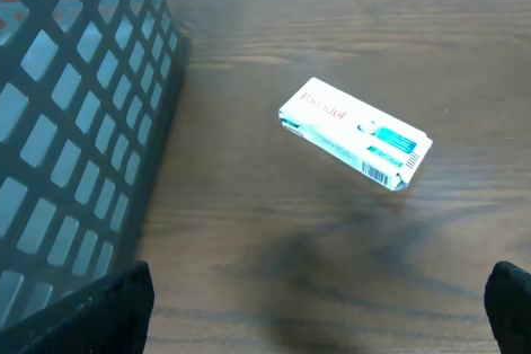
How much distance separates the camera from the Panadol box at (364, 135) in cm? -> 30.6 cm
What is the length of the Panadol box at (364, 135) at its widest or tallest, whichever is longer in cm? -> 12.8 cm
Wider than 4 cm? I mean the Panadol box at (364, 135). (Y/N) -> Y
